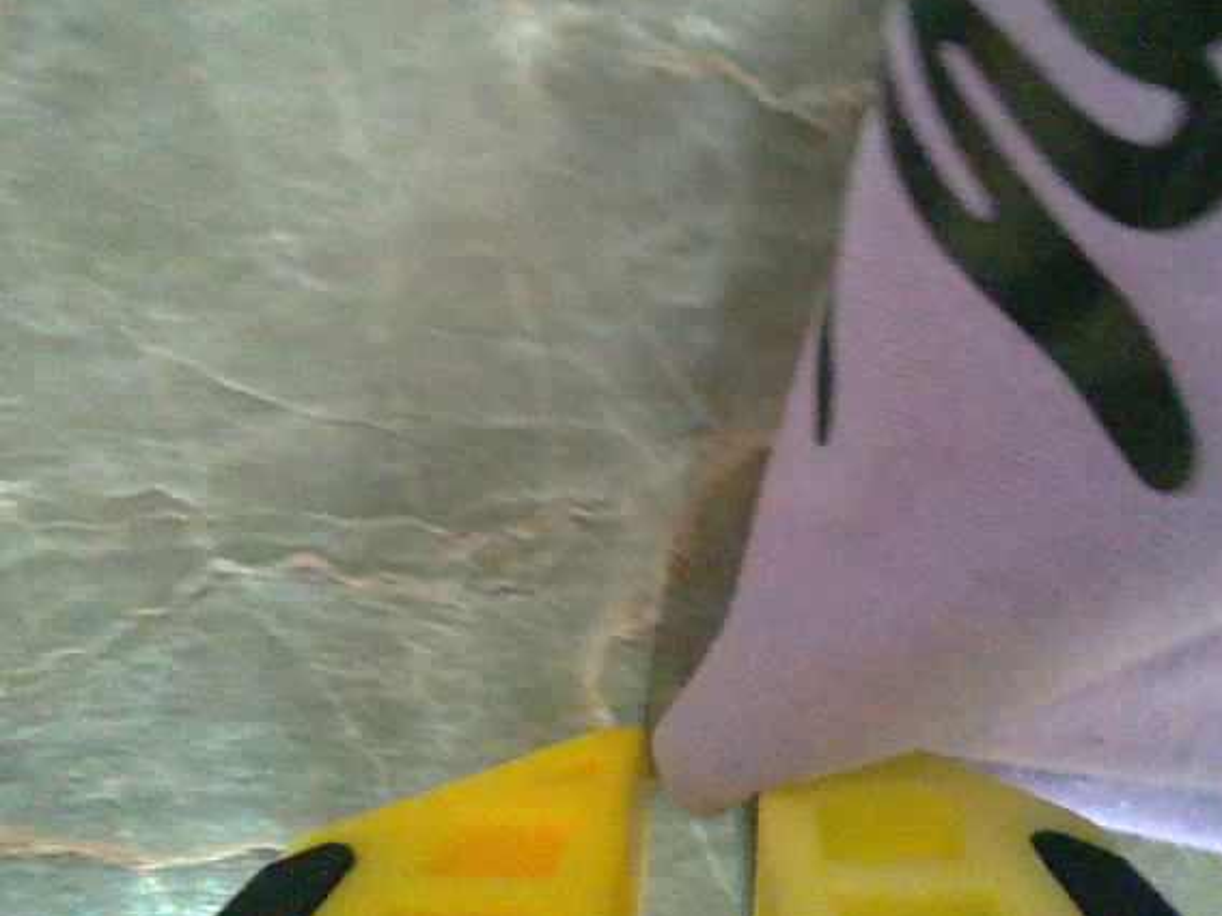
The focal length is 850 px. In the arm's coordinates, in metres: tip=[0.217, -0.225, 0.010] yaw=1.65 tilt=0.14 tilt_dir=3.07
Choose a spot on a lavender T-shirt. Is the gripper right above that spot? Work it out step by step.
Lavender T-shirt: at (1065, 548)
Spot straight below the gripper: (689, 744)
Error right in the picture ≈ 0.033 m
Error up in the picture ≈ 0.028 m
Picture right, in the arm's axes = (cos(yaw), sin(yaw)) = (cos(1.65), sin(1.65)) = (-0.079, 0.997)
Picture up, in the arm's axes = (-sin(yaw), cos(yaw)) = (-0.997, -0.079)
Move = error right · picture right + error up · picture up = 0.033 · (-0.079, 0.997) + 0.028 · (-0.997, -0.079) = (-0.031, 0.031) m
Goal = tip + move = (0.217, -0.225) + (-0.031, 0.031) = (0.186, -0.194) m
Distance to move = √((-0.031)² + 0.031²) = 0.044 m
Lined up (within 0.02 m)? 0.044 ≥ 0.02, so no
